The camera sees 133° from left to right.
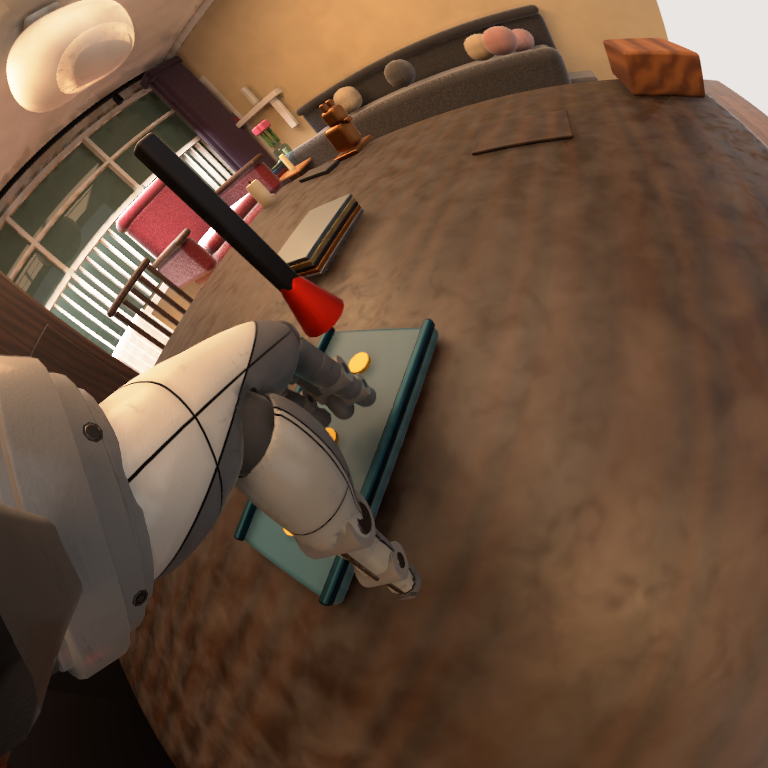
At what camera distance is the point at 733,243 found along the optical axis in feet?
0.477

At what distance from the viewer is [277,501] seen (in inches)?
3.33

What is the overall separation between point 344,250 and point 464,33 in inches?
119.01

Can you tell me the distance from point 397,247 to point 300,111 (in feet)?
12.550

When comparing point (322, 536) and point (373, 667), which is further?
point (373, 667)

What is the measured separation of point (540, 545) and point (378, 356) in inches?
7.34

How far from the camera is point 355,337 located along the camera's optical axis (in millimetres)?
302

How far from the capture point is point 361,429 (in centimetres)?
24.3

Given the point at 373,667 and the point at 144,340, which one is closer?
the point at 373,667

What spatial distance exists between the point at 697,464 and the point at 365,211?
52.2cm

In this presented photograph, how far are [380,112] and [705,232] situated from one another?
104.31 inches

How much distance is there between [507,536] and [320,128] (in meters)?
4.170

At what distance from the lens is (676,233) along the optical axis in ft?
0.599

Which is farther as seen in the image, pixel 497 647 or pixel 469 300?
pixel 469 300

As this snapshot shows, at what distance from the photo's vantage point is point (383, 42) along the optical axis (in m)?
1.922

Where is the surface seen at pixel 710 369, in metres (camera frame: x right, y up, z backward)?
(0.203, 0.009, -0.135)

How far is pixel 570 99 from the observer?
38.2cm

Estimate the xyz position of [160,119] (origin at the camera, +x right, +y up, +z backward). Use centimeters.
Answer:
(-274.8, 325.2, -248.3)

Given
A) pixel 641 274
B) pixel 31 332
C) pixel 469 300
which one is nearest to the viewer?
pixel 641 274

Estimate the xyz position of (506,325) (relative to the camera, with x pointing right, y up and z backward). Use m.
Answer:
(0.093, 0.044, -0.237)

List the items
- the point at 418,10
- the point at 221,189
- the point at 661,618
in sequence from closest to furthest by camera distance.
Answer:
the point at 661,618, the point at 418,10, the point at 221,189

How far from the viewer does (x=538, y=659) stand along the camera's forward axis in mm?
118

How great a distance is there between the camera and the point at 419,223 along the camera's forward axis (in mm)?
376
